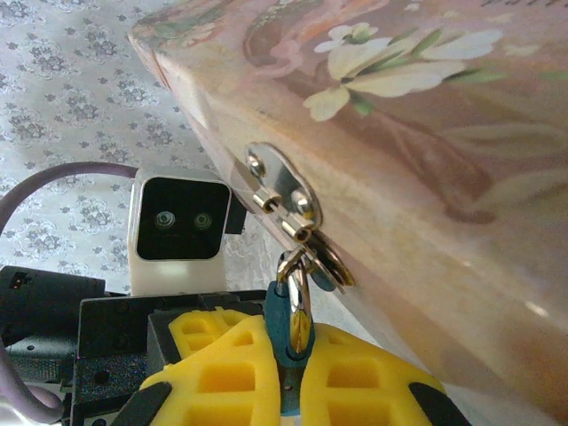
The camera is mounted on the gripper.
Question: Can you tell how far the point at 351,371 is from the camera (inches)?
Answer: about 2.8 inches

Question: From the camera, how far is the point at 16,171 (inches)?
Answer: about 21.7 inches

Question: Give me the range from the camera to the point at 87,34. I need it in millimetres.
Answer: about 583 millimetres

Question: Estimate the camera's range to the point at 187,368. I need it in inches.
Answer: about 2.7 inches

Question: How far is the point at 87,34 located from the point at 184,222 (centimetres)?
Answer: about 59.5 centimetres

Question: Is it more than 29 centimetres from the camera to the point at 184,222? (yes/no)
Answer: no

